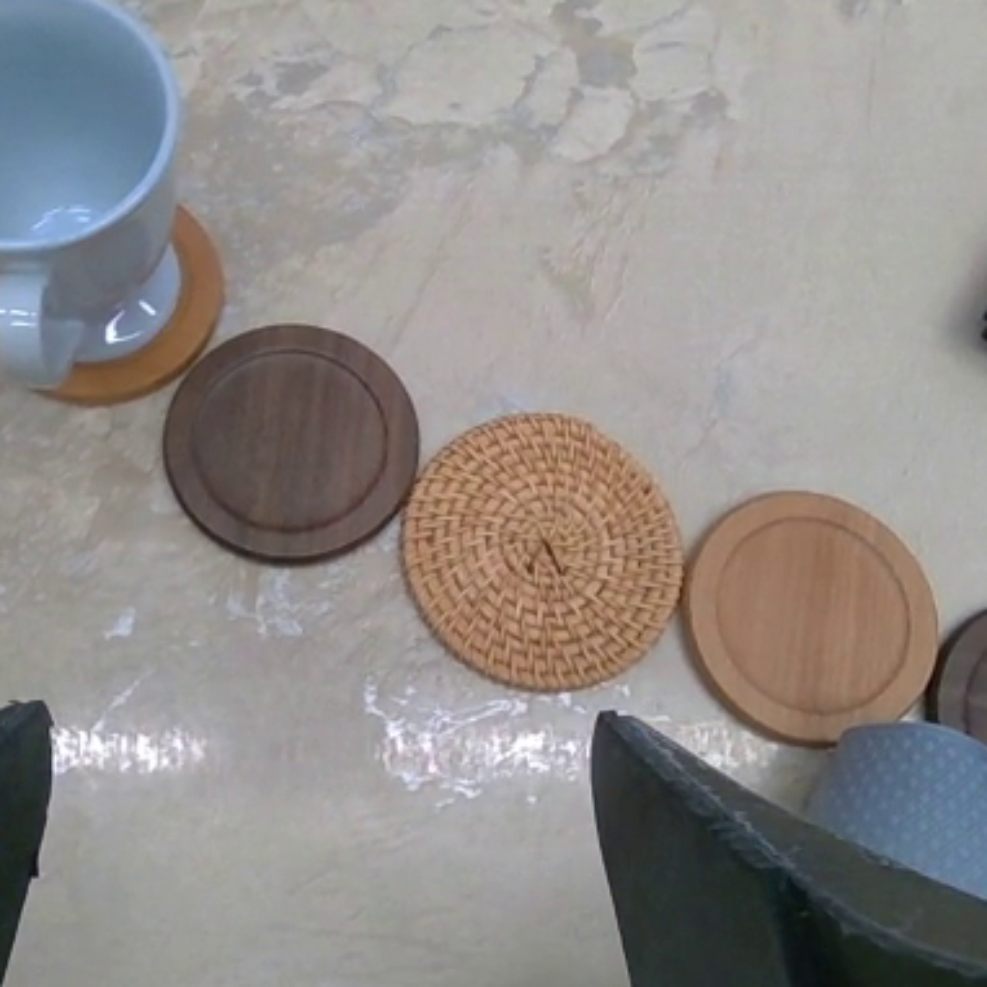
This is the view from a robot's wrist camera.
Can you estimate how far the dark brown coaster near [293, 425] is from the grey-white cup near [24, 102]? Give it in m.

0.131m

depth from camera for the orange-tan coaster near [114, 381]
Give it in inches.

14.1in

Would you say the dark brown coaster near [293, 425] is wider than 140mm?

no

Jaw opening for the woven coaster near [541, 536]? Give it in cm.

9.9cm

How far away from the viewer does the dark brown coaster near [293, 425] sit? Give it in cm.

35.7cm

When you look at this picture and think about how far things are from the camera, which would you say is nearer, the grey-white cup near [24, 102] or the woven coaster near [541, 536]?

the grey-white cup

